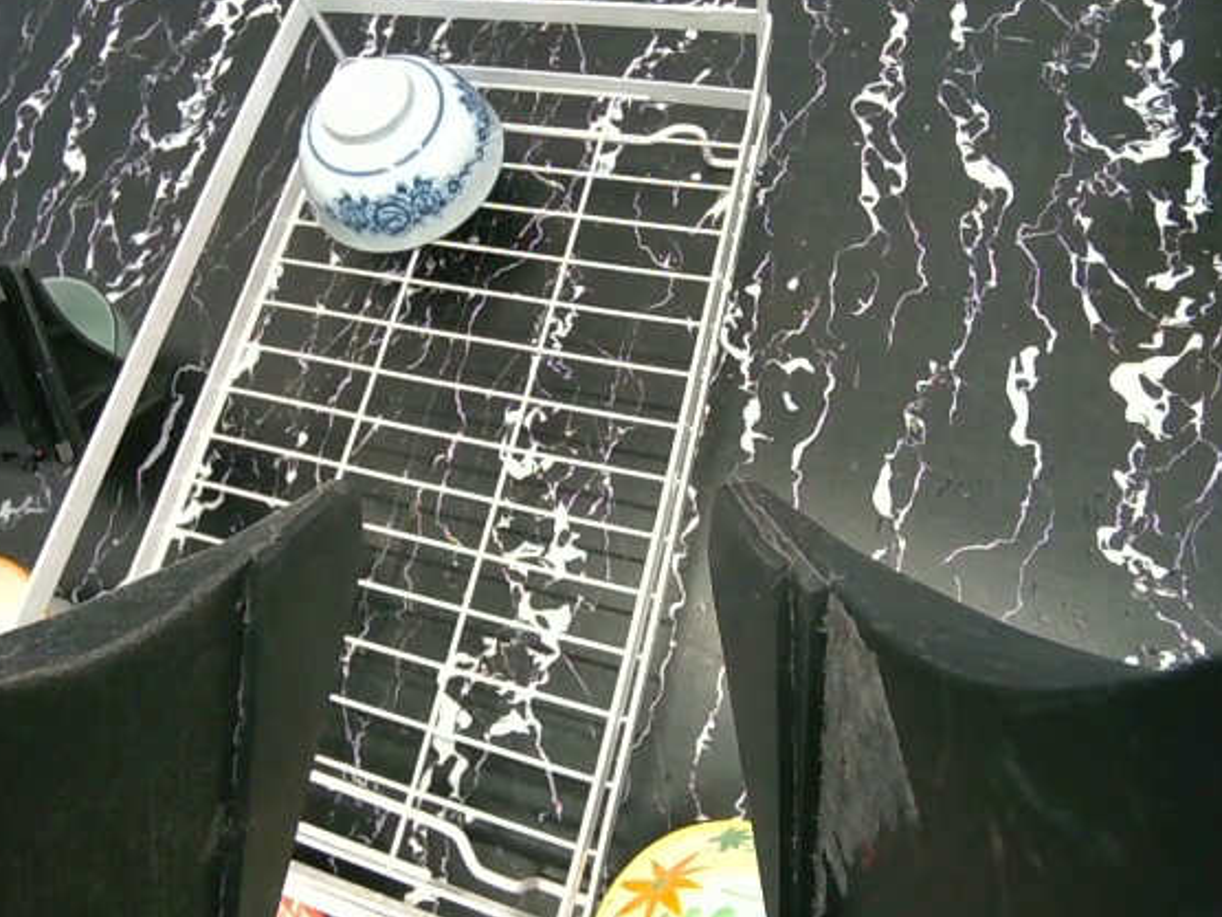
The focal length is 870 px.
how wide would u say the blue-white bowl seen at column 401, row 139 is approx. 4.2 inches
